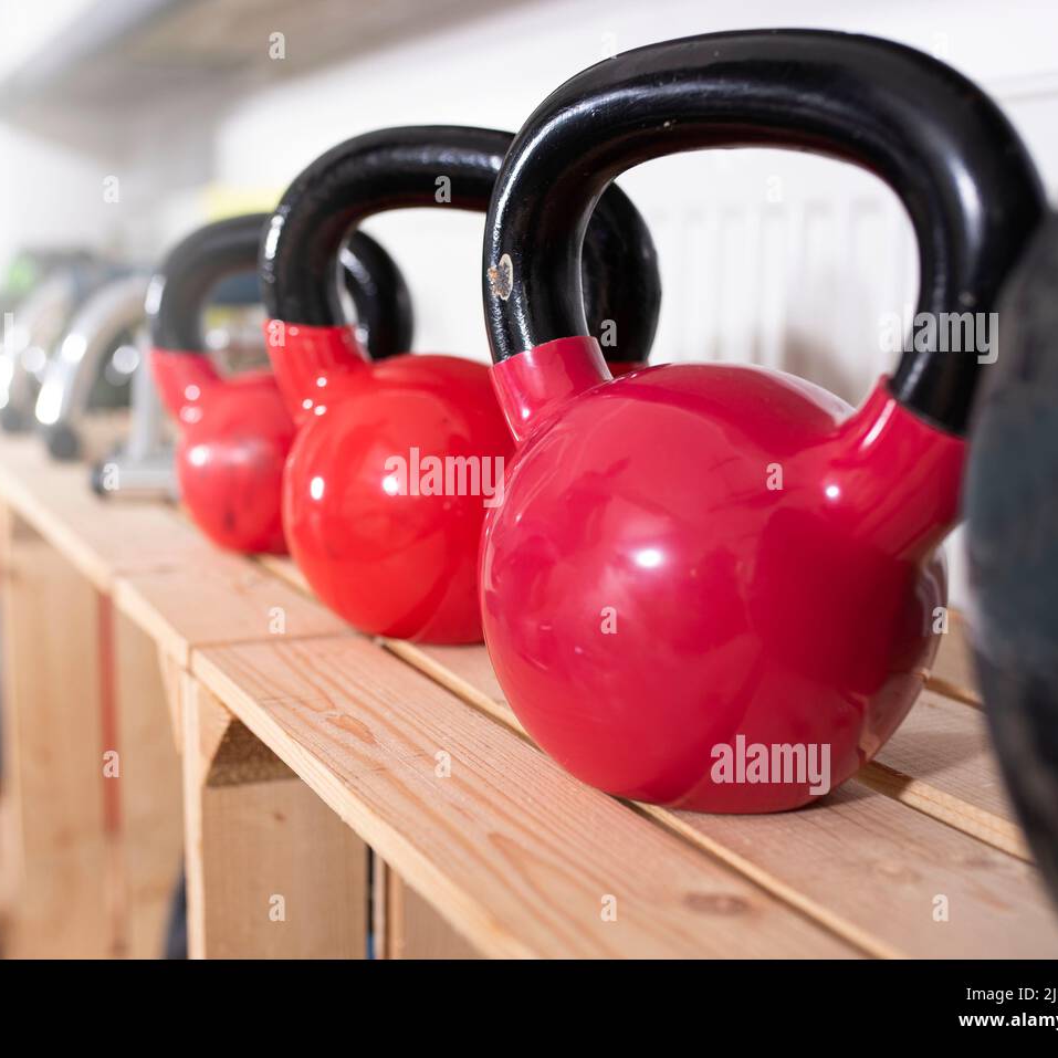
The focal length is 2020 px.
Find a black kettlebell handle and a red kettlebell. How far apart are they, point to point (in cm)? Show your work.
Black kettlebell handle: pixel (773, 111), depth: about 67.3 cm
Red kettlebell: pixel (733, 479), depth: about 68.0 cm
Difference across the image: about 12.3 cm
Depth difference = 68.0 - 67.3 = 0.7 cm
Straight-line distance = sqrt(difference across the image^2 + depth difference^2) = sqrt(12.3^2 + 0.7^2) = 12.3 cm
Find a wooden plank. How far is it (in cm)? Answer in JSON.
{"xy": [491, 815], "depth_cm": 72.8}
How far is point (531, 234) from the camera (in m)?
0.758
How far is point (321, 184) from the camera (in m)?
0.942
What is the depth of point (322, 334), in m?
0.990
